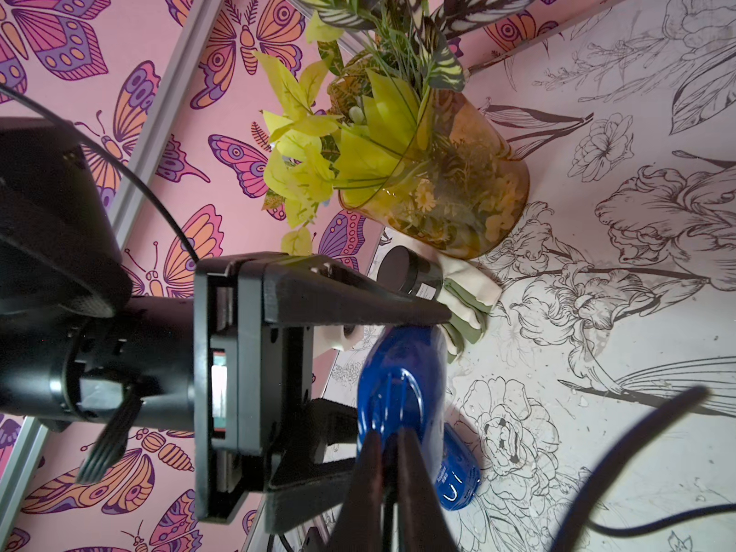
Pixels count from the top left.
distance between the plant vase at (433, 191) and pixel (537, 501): 0.263 m
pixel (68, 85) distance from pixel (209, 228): 0.248 m
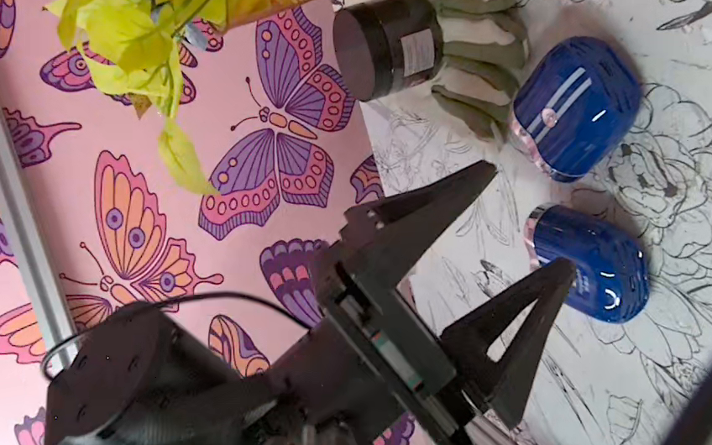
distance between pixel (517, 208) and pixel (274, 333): 0.403 m
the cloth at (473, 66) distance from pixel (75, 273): 0.504 m
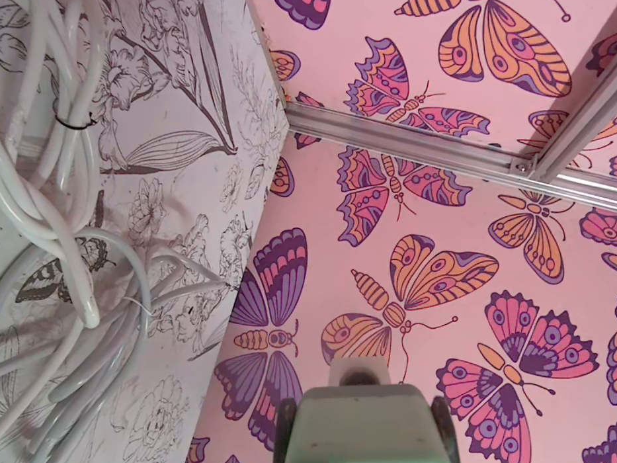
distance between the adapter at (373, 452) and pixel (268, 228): 0.638 m
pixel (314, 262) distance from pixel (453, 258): 0.217 m
